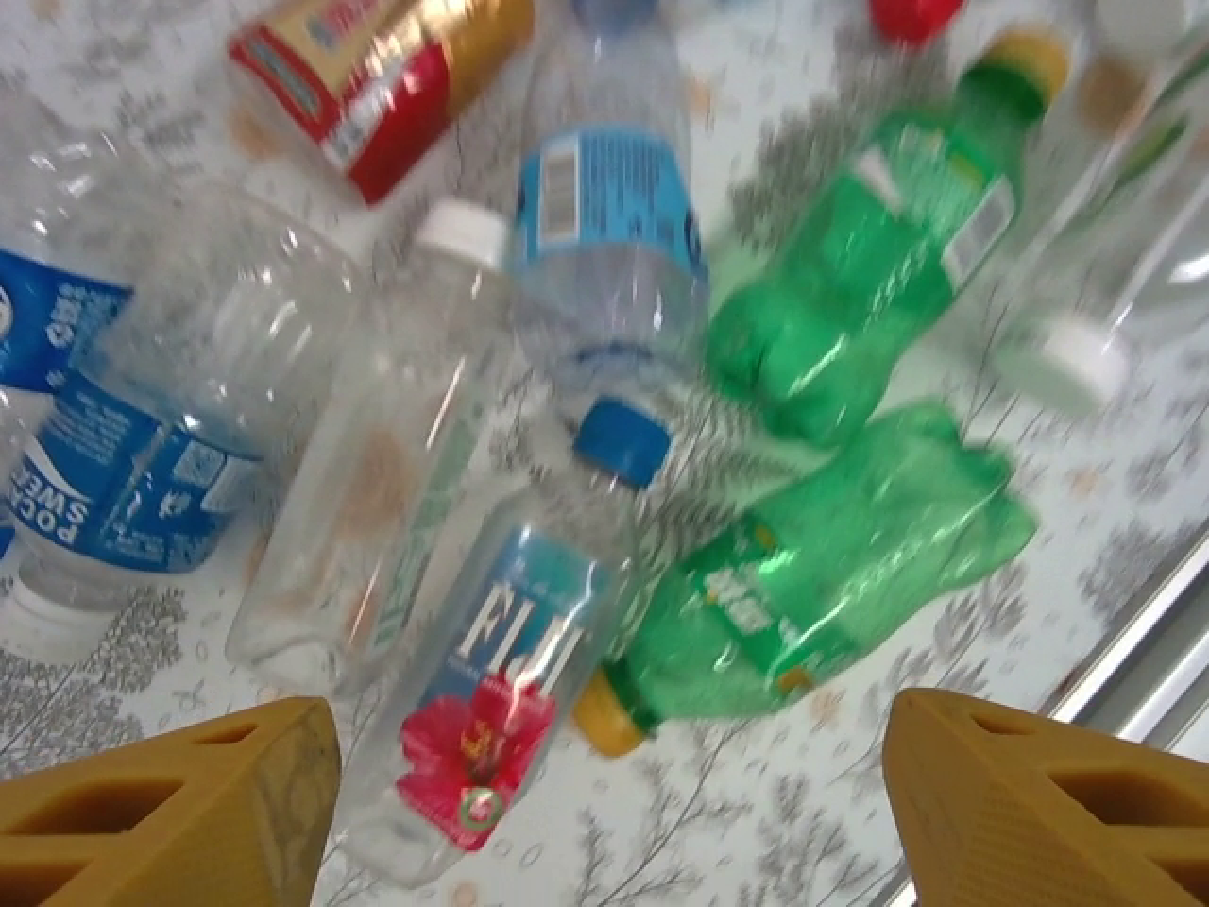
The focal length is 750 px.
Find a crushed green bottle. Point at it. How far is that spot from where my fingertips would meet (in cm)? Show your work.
Where the fingertips would meet: at (611, 730), depth ≈ 9.3 cm
Crushed green bottle: at (832, 569), depth ≈ 22.9 cm
Forward = object depth − fingertip depth = 22.9 − 9.3 = 13.6 cm
Right of the fingertips ≈ 7.1 cm
Down from the fingertips ≈ 0.1 cm
Total distance = √(forward² + right² + down²) = √(13.6² + 7.1² + 0.1²) = 15.3 cm
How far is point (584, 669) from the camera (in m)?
0.232
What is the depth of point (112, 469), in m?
0.218
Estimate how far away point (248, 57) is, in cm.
23.0
